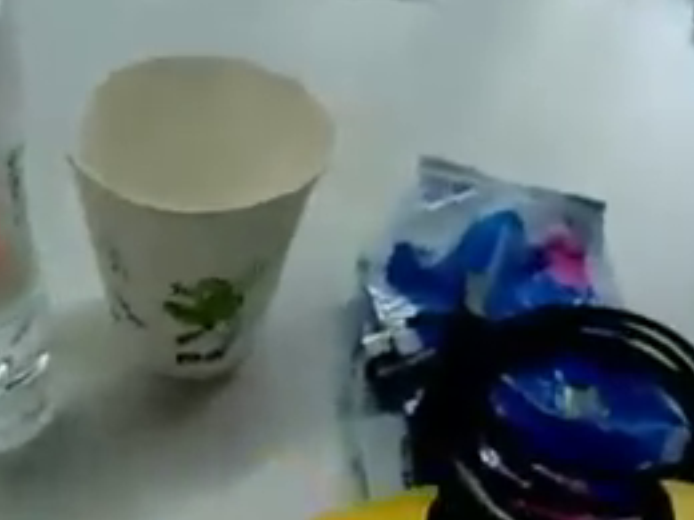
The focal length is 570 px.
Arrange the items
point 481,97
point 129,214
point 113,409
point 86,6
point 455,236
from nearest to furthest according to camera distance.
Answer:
point 129,214, point 113,409, point 455,236, point 86,6, point 481,97

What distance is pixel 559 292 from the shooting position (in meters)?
0.223

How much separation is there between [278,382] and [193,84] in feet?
0.319

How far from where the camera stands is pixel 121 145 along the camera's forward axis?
0.474ft

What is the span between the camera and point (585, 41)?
564 mm

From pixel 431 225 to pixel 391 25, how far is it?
0.877 ft

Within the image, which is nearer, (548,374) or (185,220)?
(185,220)

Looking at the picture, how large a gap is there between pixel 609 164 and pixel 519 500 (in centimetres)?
29.3

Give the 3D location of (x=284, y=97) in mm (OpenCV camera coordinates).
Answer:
(-20, -47, 163)

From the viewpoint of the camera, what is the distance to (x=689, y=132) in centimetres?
47.6

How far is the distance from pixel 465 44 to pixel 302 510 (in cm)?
39.2

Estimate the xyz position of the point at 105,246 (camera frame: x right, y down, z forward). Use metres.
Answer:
(-0.061, -0.003, 0.133)

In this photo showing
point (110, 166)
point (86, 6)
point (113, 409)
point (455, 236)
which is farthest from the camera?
point (86, 6)

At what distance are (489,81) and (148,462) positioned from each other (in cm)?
35.0

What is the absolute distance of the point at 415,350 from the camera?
18.1 centimetres

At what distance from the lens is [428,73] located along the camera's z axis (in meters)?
0.377

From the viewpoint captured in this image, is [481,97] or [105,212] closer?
[105,212]

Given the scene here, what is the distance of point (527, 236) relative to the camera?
21.8 cm

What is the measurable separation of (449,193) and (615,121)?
25.5cm

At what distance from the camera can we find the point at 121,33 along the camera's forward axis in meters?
0.308

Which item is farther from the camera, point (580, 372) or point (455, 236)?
point (455, 236)

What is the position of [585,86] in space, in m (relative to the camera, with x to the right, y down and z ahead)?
(0.208, -0.159, 0.460)

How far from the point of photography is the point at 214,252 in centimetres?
12.9
